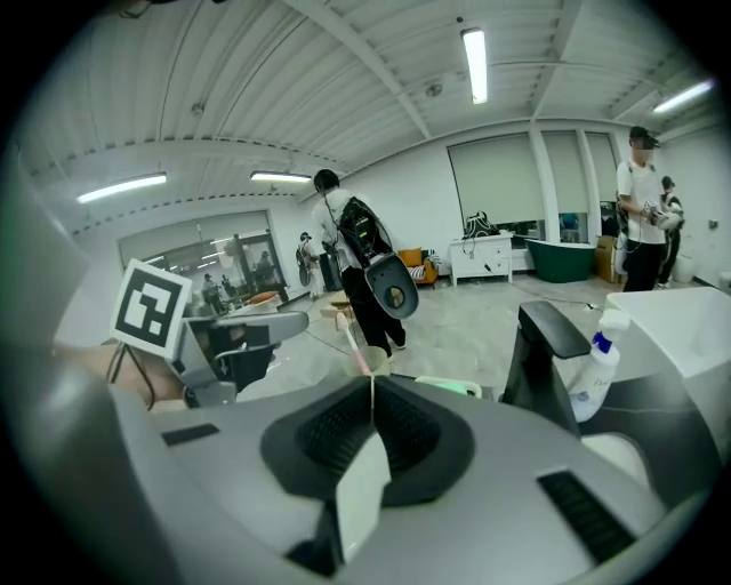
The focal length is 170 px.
How much distance separates the camera from the point at (492,367)?
[a] 1.11m
[b] 0.72m
[c] 0.30m
[d] 0.47m
[a]
How much distance separates the camera from the point at (227,271)?
[a] 9.72m
[b] 5.70m
[c] 16.58m
[d] 3.34m
[d]
How much distance separates the camera from the point at (322,159)?
[a] 1.95m
[b] 5.95m
[c] 4.10m
[d] 2.82m
[d]
How much distance separates the camera from the point at (404,177)?
[a] 0.48m
[b] 3.13m
[c] 0.89m
[d] 1.67m
[b]
How much distance separates the camera from the point at (450,153)?
[a] 10.26m
[b] 5.17m
[c] 20.36m
[d] 2.61m
[d]
